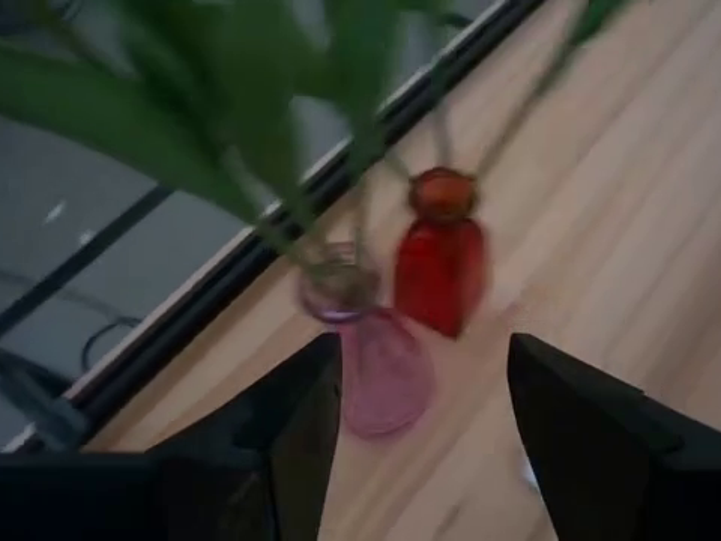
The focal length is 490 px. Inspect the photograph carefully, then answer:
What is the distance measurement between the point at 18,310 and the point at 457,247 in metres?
1.604

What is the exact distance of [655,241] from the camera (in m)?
0.327

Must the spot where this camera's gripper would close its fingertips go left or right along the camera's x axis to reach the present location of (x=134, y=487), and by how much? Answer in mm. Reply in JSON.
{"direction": "left", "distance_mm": 32}

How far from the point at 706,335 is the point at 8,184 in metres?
2.009

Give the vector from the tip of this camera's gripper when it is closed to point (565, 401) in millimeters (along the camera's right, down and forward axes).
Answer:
(17, 1, -32)

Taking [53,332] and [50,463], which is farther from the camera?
[53,332]

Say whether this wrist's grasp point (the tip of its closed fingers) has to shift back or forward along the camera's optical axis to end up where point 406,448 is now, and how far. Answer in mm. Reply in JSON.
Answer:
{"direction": "forward", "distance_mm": 179}

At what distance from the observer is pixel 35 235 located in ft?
5.137

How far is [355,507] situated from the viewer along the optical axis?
27.6cm

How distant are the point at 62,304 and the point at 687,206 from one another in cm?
157.4

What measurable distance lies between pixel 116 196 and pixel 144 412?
1461mm

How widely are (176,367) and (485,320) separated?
21.2 cm

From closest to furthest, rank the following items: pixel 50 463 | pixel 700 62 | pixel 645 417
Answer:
pixel 50 463
pixel 645 417
pixel 700 62

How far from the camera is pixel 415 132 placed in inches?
16.18

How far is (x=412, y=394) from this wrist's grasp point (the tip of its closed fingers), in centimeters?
19.3

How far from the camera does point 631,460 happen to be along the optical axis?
6.0 cm

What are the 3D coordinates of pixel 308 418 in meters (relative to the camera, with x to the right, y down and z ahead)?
(-0.008, 0.023, 0.075)

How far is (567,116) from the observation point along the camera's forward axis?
395 mm

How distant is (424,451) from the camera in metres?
0.285

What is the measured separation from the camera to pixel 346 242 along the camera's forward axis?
0.365 meters

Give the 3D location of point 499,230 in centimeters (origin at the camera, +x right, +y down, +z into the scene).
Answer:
(10.2, -2.9, 35.0)

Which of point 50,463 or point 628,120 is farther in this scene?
point 628,120

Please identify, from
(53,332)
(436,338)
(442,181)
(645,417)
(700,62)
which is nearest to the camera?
(645,417)

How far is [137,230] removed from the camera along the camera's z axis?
1.551 m

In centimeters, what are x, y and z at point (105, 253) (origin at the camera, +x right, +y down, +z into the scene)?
(-77.4, -5.2, 152.3)

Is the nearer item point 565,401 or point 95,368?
point 565,401

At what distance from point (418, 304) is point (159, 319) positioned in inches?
6.94
